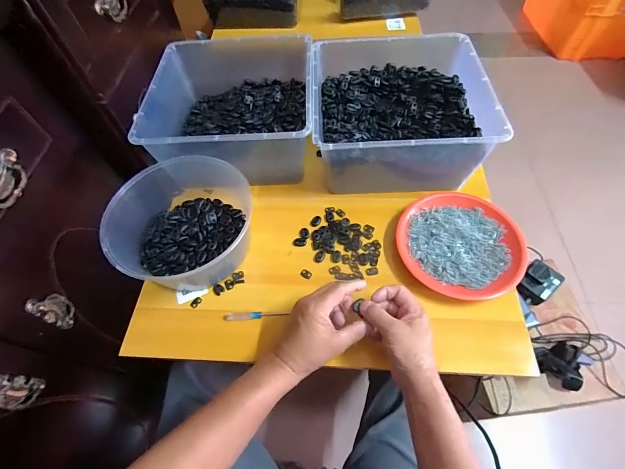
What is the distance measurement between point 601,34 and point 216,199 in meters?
1.967

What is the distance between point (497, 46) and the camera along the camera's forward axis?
1.660m

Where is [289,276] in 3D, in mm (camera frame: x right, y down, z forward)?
(-39, 70, 547)

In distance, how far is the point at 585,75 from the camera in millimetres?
1518

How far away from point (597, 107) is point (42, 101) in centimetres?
202.6

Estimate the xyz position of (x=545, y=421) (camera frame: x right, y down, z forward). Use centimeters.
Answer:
(64.4, 51.9, 91.7)

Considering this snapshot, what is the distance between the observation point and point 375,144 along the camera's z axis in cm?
49.8

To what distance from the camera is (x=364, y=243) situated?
1.854 ft

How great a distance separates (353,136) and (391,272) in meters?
0.267

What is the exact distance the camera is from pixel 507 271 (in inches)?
19.97

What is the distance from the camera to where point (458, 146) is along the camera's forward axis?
51.7 cm

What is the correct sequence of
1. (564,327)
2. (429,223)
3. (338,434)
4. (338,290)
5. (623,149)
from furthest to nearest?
(623,149) > (338,434) > (564,327) > (429,223) > (338,290)

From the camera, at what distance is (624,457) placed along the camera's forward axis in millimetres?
820

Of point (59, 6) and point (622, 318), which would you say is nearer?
point (59, 6)

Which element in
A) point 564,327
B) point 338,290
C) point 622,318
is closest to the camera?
point 338,290

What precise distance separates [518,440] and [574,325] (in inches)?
16.63

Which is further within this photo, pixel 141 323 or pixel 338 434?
pixel 338 434

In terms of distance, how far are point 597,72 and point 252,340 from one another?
2.044m

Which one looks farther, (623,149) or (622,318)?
(623,149)

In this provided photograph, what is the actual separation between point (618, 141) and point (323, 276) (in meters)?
1.782

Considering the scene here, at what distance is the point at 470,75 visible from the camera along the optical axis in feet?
2.042

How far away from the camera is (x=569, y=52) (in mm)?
1624

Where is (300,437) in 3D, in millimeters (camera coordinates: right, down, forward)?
(-41, 704, 1147)
